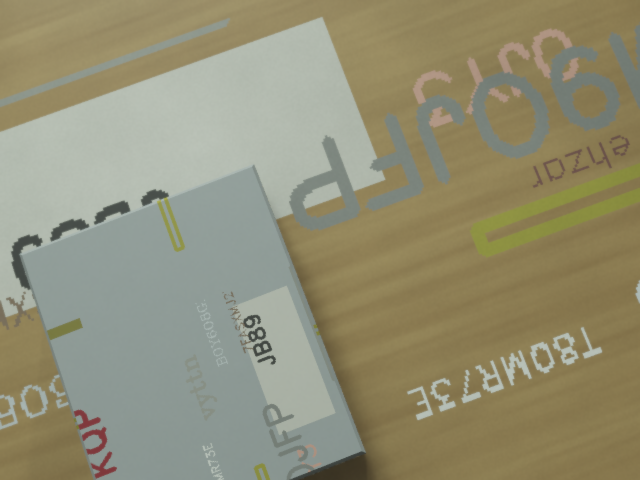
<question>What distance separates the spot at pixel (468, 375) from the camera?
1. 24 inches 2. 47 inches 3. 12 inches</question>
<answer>3.</answer>
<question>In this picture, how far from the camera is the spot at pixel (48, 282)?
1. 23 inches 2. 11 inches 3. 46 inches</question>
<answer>2.</answer>
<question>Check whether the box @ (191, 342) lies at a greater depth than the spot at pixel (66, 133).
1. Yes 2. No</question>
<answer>2.</answer>
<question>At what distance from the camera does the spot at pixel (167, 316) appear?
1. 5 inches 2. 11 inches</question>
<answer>2.</answer>
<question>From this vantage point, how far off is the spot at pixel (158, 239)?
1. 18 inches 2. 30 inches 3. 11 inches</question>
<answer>3.</answer>
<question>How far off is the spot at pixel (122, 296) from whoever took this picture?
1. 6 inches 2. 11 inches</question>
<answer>2.</answer>
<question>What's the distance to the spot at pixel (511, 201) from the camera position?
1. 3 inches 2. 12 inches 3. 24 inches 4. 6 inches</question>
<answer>2.</answer>
